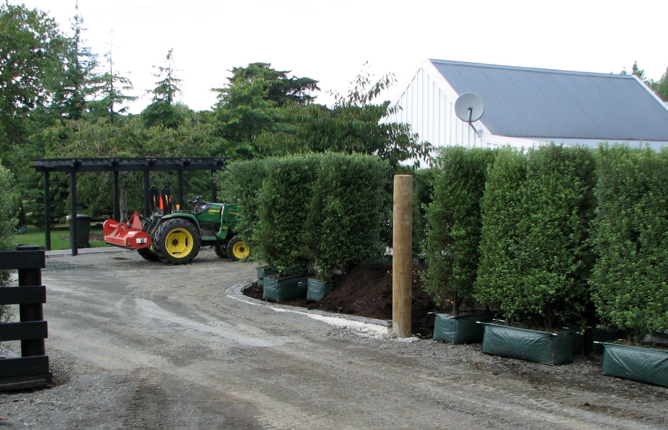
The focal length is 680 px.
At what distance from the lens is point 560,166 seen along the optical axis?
268 inches

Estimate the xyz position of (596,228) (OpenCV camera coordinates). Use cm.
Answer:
(247, 13, 653)

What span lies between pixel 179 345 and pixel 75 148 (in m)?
17.7

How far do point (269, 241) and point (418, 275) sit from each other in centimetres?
265

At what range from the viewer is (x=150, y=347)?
23.6ft

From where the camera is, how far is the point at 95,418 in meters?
4.74

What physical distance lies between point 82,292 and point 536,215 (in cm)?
797

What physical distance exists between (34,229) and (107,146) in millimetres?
12360

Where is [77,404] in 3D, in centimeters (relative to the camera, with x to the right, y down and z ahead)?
(-197, 146, 504)

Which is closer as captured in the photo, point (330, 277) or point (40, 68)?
point (330, 277)

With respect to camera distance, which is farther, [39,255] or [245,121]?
[245,121]

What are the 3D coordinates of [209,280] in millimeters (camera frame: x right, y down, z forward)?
(-2460, 1299, 13171)

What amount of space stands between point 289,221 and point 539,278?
472cm

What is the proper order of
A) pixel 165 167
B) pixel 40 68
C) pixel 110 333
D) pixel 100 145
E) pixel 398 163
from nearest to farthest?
pixel 110 333 < pixel 398 163 < pixel 165 167 < pixel 100 145 < pixel 40 68

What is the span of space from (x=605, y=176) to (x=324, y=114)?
6.82 meters

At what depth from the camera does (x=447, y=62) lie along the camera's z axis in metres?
16.0

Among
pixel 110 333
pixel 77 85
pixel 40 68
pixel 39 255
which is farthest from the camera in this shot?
pixel 40 68

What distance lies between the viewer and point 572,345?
22.9 feet

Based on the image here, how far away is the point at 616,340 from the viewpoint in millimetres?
6846

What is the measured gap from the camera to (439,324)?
7.84 metres

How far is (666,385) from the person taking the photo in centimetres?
591

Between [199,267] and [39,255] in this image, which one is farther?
[199,267]

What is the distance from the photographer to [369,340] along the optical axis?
25.9ft
